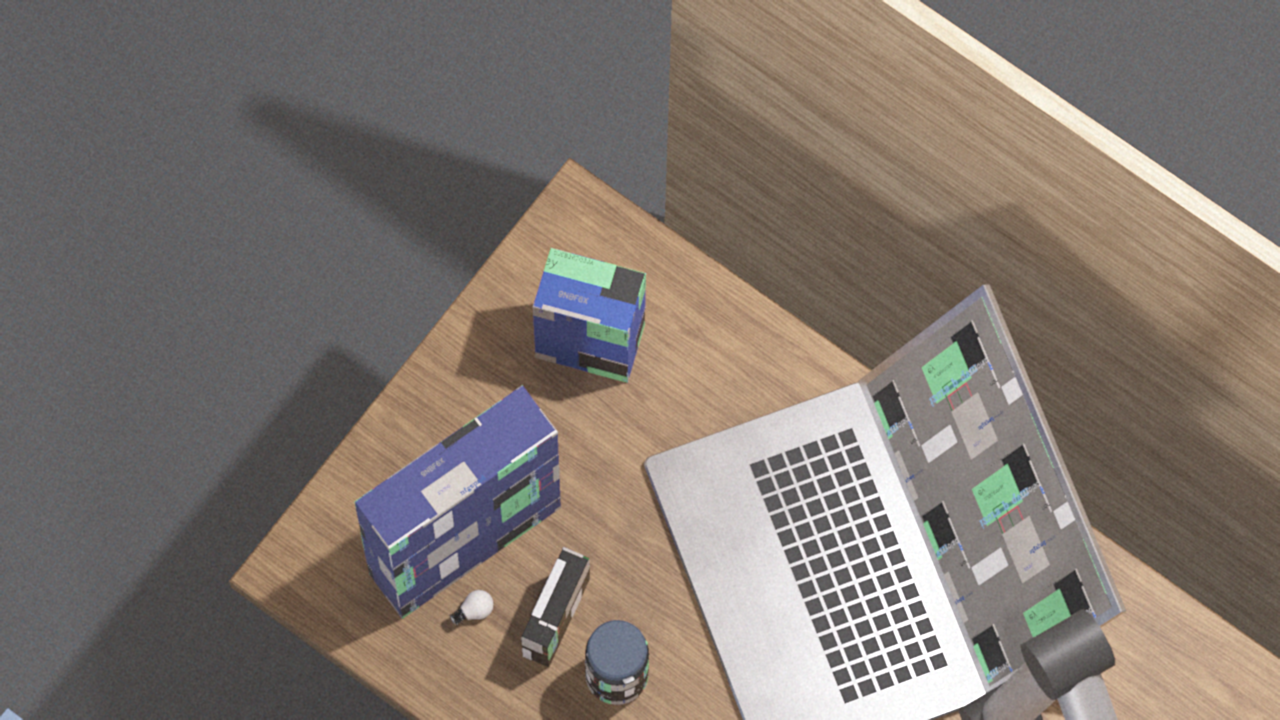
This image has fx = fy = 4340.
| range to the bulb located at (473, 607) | 4.3 m |
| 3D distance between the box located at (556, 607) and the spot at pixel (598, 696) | 0.1 m |
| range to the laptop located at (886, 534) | 4.3 m |
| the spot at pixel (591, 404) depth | 4.4 m |
